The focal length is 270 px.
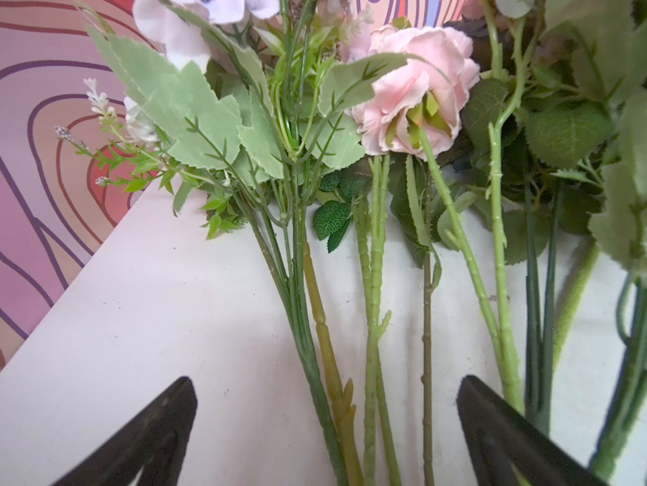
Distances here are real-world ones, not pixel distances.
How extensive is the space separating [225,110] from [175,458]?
13.1 centimetres

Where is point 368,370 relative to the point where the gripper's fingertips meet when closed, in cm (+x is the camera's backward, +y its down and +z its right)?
(-5.9, 1.7, 2.5)

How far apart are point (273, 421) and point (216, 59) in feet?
0.58

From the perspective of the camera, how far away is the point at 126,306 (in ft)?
0.68

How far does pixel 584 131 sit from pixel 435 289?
107 millimetres

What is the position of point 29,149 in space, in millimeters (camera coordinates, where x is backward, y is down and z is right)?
(-248, -80, -266)

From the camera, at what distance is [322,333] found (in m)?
0.17

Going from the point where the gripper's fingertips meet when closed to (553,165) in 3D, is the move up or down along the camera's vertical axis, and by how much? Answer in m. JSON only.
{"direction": "up", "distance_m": 0.082}

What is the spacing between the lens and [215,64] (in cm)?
13.3

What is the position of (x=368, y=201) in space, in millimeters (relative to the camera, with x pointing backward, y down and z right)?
(-216, -31, 36)

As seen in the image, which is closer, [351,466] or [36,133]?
[351,466]

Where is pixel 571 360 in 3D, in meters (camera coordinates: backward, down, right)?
(-0.147, 0.060, 0.135)

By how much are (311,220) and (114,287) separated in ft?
0.54

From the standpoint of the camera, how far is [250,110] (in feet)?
0.44

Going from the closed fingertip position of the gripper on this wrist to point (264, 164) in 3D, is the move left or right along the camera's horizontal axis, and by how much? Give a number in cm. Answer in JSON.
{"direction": "left", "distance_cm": 3.1}

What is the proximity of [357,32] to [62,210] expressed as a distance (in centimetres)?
31.9

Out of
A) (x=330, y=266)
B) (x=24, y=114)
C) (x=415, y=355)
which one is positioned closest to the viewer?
(x=415, y=355)

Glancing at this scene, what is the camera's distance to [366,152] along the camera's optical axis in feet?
0.57

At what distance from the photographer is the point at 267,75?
0.14 meters

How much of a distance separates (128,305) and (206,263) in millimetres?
61

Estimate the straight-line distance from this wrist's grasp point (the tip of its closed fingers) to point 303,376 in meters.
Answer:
0.07

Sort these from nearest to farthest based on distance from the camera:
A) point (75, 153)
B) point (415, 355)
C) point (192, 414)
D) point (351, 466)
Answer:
point (192, 414) < point (351, 466) < point (415, 355) < point (75, 153)

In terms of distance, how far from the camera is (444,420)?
139 millimetres

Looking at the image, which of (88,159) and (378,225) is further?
(88,159)

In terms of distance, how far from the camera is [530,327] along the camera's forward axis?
0.16 metres

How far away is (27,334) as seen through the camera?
25.4cm
